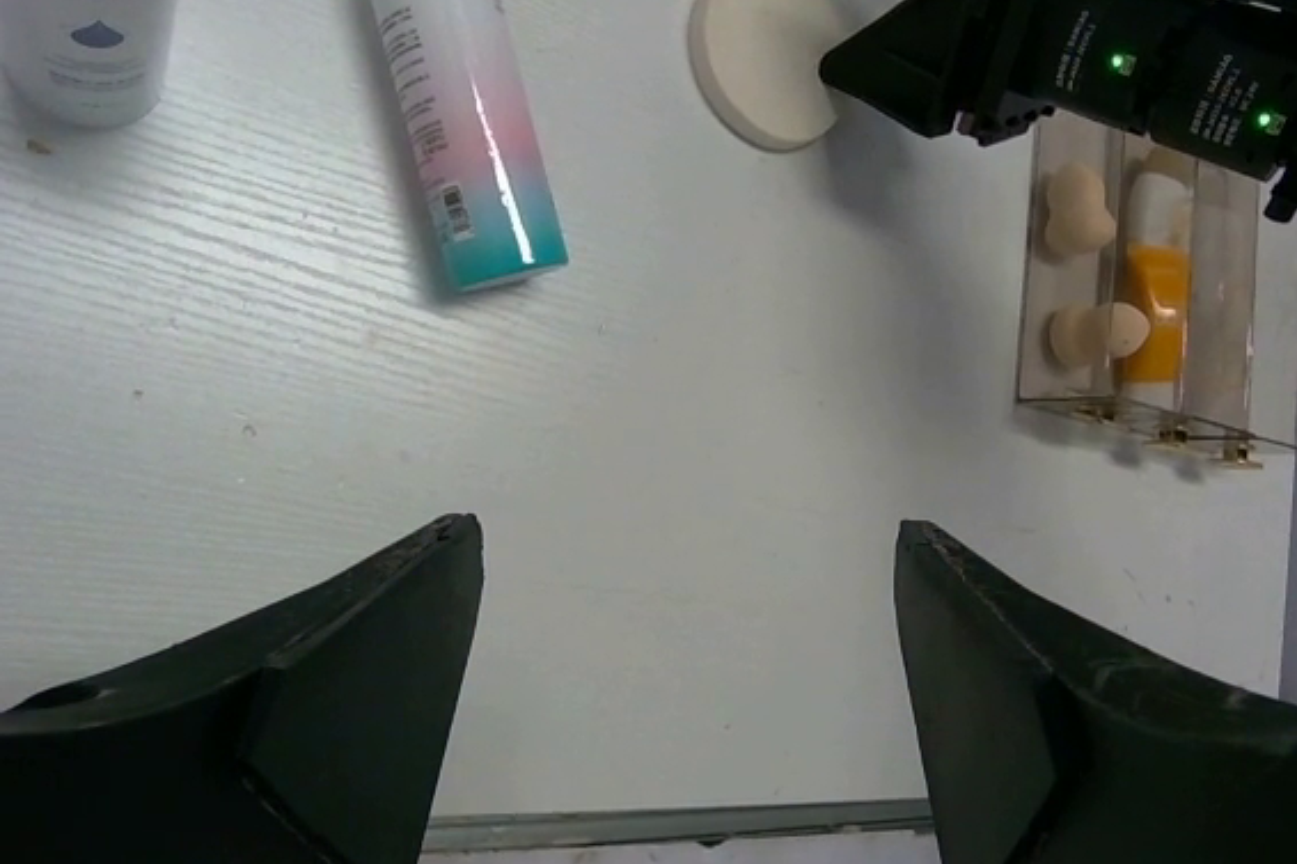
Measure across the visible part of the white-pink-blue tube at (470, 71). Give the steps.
Real size ≈ 4.3 cm
Endpoints: (395, 91), (514, 60)
Size in the image = sqrt((514 - 395)^2 + (91 - 60)^2) = 123 px
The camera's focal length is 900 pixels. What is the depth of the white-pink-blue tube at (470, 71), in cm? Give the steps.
Distance from the camera = focal length * real size / size in the image = 900 * 4.3 / 123 = 31.5 cm
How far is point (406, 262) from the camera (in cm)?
33.9
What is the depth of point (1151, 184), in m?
0.59
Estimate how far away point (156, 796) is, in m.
0.07
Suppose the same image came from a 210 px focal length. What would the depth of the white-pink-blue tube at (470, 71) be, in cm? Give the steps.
Distance from the camera = focal length * real size / size in the image = 210 * 4.3 / 123 = 7.3 cm
